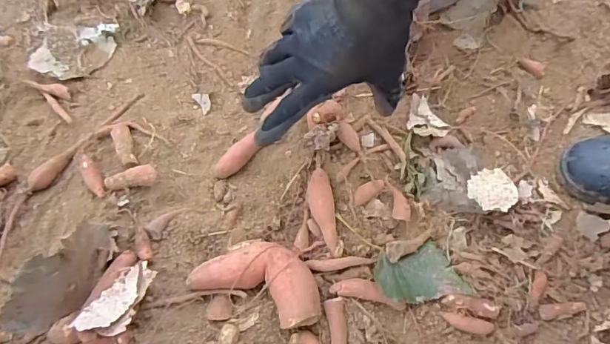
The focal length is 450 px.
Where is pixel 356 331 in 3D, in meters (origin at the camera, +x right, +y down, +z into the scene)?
(0.044, 0.138, 0.390)

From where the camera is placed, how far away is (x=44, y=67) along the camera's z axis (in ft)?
1.811

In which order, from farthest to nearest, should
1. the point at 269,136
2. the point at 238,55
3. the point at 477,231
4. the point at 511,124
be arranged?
the point at 238,55, the point at 511,124, the point at 477,231, the point at 269,136

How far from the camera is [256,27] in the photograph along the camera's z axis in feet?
1.860

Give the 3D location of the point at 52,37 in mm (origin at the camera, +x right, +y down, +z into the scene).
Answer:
(-322, -171, 576)

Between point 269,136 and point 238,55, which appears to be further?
point 238,55

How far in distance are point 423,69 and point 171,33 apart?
0.314m

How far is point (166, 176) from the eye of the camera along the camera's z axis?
1.569ft

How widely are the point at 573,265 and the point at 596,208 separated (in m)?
0.062

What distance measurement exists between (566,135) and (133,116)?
18.81 inches

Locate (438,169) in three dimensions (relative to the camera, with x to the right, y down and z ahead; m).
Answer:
(0.133, -0.003, 0.450)

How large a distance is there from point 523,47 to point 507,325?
12.92 inches

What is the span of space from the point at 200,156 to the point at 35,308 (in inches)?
8.19

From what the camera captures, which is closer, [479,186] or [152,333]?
[152,333]

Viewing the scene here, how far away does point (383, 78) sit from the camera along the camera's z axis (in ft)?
1.205

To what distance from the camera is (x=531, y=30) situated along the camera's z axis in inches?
21.97

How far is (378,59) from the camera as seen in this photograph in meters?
0.348

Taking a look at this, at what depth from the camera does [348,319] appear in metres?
0.394

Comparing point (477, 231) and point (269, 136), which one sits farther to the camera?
point (477, 231)

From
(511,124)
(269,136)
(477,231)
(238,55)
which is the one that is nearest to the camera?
(269,136)

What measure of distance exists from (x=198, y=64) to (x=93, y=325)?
310 millimetres

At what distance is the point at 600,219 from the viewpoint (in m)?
0.439

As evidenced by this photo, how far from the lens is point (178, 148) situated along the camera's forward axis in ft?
1.615
